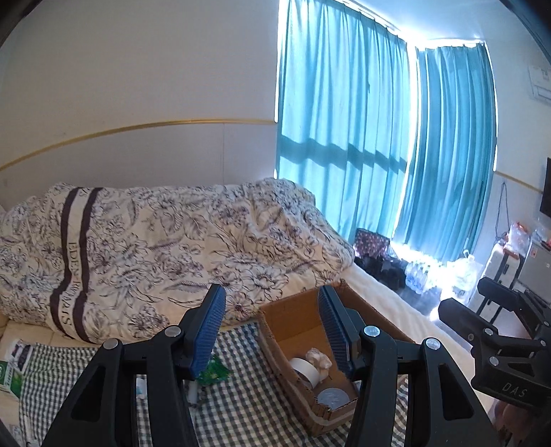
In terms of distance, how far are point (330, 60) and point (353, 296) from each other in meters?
1.631

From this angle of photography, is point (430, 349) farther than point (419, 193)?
No

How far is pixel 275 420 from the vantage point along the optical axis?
0.303m

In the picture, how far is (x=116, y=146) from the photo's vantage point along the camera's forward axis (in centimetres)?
91.2

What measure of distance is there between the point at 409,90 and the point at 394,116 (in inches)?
17.74

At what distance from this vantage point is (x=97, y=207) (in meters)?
0.638

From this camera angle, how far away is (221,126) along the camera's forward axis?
3.735 ft

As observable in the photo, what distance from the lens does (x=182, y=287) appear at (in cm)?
55.2

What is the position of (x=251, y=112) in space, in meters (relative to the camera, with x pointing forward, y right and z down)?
(1.184, -0.137, -0.658)

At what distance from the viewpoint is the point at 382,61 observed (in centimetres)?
142.7

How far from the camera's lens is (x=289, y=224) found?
2.509 feet

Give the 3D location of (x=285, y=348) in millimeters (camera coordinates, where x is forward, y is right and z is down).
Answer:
(480, 26, 307)

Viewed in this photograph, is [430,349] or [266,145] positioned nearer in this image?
[430,349]

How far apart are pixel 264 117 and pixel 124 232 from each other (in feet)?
3.278

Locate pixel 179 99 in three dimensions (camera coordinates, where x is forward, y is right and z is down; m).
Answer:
(0.989, -0.516, -0.686)

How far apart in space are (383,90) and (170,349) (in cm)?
218.9

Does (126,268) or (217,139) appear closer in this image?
(126,268)

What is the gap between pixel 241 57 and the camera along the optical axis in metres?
1.022

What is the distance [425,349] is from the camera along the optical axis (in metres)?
0.059

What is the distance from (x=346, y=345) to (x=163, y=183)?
1.251 m

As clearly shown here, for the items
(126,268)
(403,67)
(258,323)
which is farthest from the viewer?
(403,67)

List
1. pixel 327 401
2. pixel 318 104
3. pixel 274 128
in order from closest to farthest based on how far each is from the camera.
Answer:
1. pixel 327 401
2. pixel 274 128
3. pixel 318 104

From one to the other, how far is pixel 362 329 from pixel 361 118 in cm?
187.0
